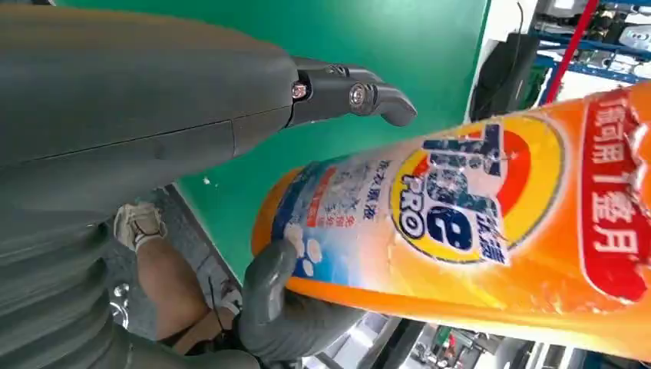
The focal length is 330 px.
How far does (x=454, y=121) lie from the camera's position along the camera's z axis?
0.941 meters

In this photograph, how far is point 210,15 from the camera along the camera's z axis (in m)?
0.275
